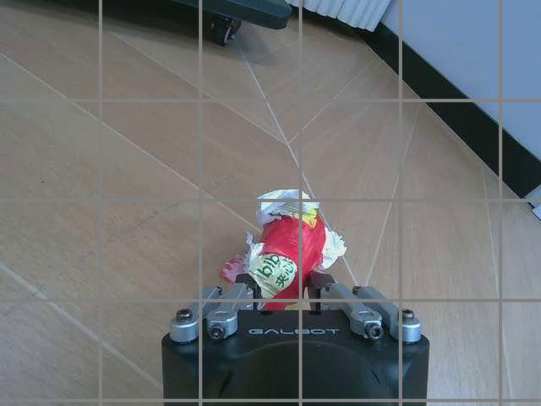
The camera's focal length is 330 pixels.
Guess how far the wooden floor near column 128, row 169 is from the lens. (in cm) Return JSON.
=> {"estimate_cm": 27.3}
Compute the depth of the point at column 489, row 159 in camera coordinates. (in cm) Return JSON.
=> {"estimate_cm": 59.4}
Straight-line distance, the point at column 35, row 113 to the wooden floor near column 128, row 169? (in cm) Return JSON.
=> {"estimate_cm": 9.3}
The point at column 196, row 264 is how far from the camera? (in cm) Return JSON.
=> {"estimate_cm": 23.7}
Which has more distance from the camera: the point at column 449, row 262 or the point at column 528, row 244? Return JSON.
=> {"estimate": "point at column 528, row 244"}
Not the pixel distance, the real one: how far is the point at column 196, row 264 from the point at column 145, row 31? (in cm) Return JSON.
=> {"estimate_cm": 37.0}
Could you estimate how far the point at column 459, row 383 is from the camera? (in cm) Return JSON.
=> {"estimate_cm": 25.1}
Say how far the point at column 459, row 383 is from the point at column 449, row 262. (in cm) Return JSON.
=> {"estimate_cm": 13.4}
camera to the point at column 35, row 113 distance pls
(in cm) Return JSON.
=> {"estimate_cm": 27.6}
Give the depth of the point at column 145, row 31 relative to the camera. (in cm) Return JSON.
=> {"estimate_cm": 44.9}
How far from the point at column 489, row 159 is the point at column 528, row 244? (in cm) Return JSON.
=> {"estimate_cm": 20.6}
